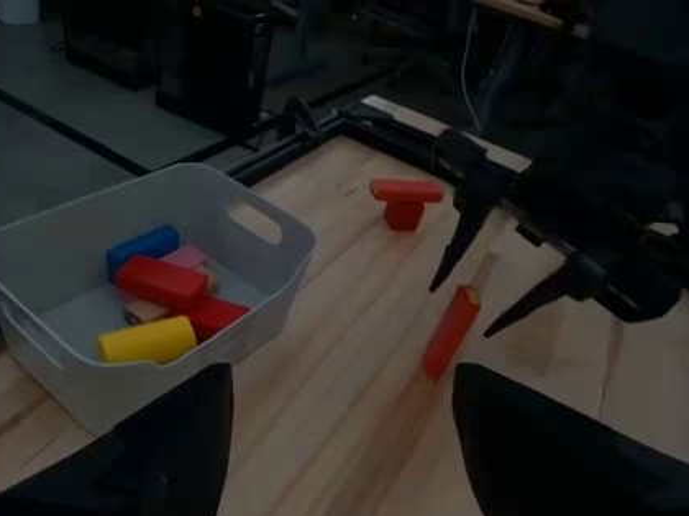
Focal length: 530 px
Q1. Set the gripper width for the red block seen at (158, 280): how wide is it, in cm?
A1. I'd say 3.2 cm.

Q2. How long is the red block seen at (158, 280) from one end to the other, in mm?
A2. My estimate is 65 mm.

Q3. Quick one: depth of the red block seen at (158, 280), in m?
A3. Depth: 0.388 m.

